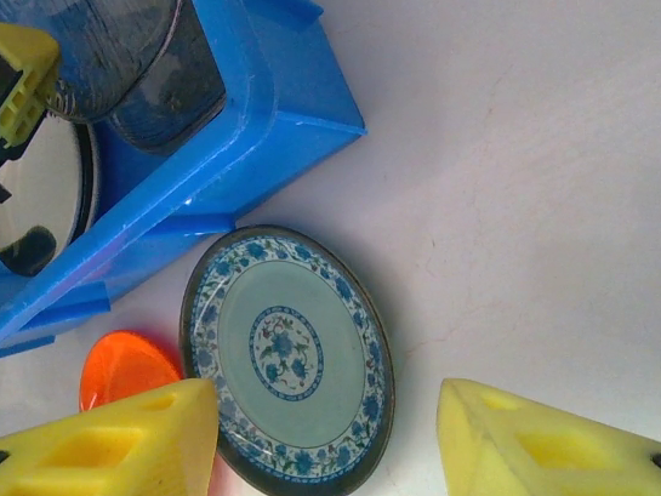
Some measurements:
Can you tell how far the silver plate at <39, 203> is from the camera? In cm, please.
37.3 cm
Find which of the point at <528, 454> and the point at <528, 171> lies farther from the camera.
the point at <528, 171>
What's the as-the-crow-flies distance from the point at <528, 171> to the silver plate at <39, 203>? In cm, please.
36.2 cm
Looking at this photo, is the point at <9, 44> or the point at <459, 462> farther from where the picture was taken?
the point at <9, 44>
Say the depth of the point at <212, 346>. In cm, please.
29.9 cm
